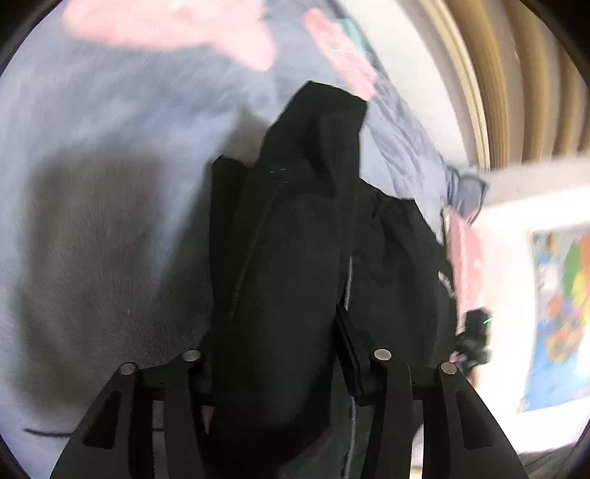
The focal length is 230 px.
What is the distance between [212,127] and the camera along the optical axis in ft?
0.377

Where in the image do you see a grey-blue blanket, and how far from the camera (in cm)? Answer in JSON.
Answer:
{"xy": [110, 155], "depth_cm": 7.1}

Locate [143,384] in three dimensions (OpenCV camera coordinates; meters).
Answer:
(-0.053, 0.048, 0.060)

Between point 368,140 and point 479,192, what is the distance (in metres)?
0.755

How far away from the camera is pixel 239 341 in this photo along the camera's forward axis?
0.241 ft

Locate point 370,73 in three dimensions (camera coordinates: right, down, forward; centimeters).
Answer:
(15.9, -35.9, 33.5)

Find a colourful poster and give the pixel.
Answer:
[564, 313]

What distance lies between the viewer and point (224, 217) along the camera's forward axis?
4.27 inches

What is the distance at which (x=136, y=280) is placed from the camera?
3.09 inches

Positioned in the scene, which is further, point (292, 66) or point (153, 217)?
point (292, 66)

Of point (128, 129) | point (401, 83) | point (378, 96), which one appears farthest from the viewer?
point (401, 83)

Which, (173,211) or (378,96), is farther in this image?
(378,96)

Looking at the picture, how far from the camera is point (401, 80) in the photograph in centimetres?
45.1

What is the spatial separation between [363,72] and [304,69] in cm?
21.8

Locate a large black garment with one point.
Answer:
[288,240]

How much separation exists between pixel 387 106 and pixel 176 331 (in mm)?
513

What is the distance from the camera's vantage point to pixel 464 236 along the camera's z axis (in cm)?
61.8

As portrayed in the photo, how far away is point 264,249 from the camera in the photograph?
86mm

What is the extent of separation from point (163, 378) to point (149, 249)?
0.173 ft

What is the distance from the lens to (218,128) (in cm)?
11.8
